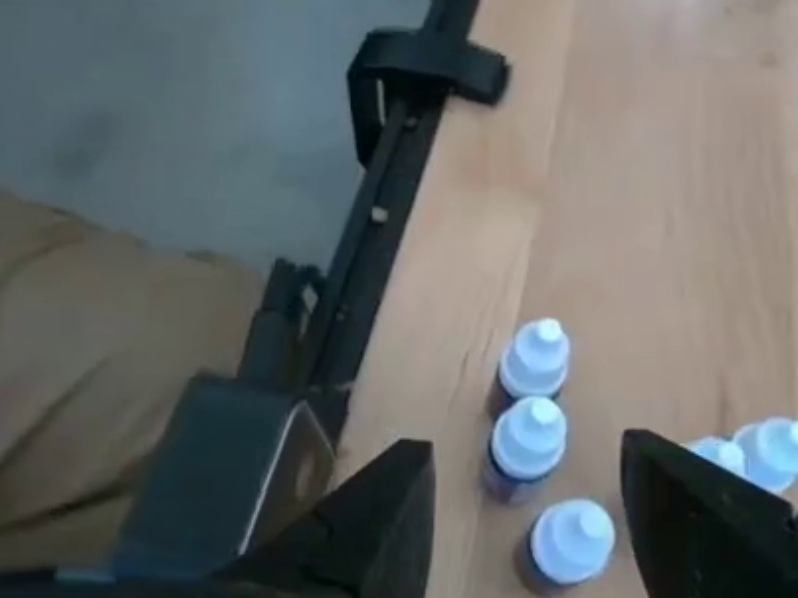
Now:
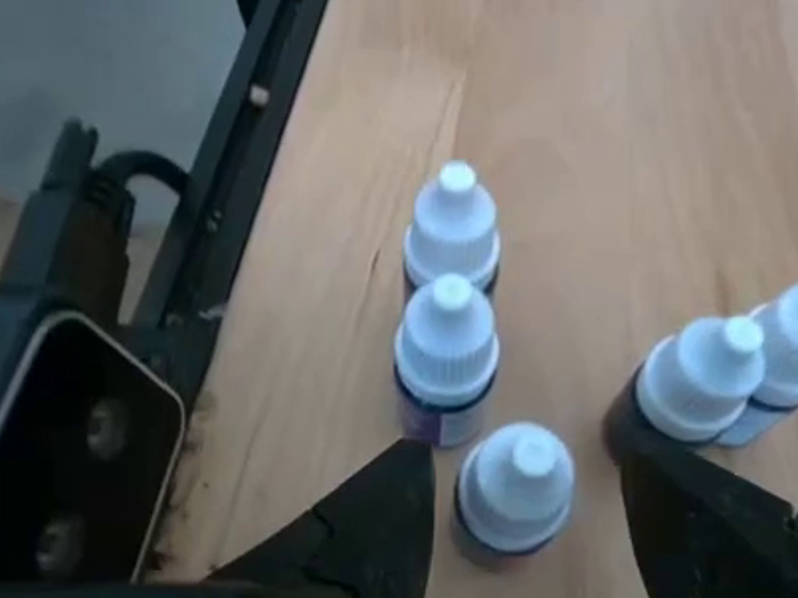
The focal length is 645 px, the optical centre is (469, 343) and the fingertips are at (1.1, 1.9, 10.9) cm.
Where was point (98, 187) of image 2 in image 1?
[289, 304]
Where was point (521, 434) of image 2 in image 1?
[584, 511]
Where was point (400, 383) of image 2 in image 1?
[492, 459]
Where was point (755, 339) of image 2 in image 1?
[738, 459]
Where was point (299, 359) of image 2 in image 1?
[407, 427]
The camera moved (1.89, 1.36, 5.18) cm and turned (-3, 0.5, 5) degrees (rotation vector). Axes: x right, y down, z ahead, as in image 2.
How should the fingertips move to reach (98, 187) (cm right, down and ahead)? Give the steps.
In image 1: (289, 304)
Lens distortion: small
Corrected for the turn = (289, 304) rotated by (3, -0.5, -5) degrees = (278, 286)
Shift in x = 278 - 98 = 180 px
Pixels from centre = 278 - 469 = -191 px
Depth = (focal length * move right - pixels from centre * move ahead) / shift = (645 * 1.89 - (-191) * 5.18) / 180 = (1219.05 - (-989.38)) / 180 = 2208.43 / 180 = 12.3 cm
Right of the camera = (x - centre x) * depth / focal length = (98 - 469) * 12.3 / 645 = -7.1 cm
Down from the camera = (y - centre y) * depth / focal length = (187 - 343) * 12.3 / 645 = -3.0 cm
From the fingertips = (right, down, depth) - fingertips = (-7.1, -3.0, 12.3) - (1.1, 1.9, 10.9) = (-8.2, -4.9, 1.4) cm
Is that point where the fingertips would close? no
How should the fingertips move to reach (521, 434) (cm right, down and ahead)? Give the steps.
In image 1: (584, 511)
Lens distortion: small
Corrected for the turn = (584, 511) rotated by (3, -0.5, -5) degrees = (589, 465)
Shift in x = 589 - 521 = 68 px
Pixels from centre = 589 - 469 = 120 px
Depth = (focal length * move right - pixels from centre * move ahead) / shift = (645 * 1.89 - 120 * 5.18) / 68 = (1219.05 - 621.6) / 68 = 597.45 / 68 = 8.8 cm
Right of the camera = (x - centre x) * depth / focal length = (521 - 469) * 8.8 / 645 = 0.7 cm
Down from the camera = (y - centre y) * depth / focal length = (434 - 343) * 8.8 / 645 = 1.2 cm
From the fingertips = (right, down, depth) - fingertips = (0.7, 1.2, 8.8) - (1.1, 1.9, 10.9) = (-0.4, -0.7, -2.1) cm
Is that point where the fingertips would close? maybe
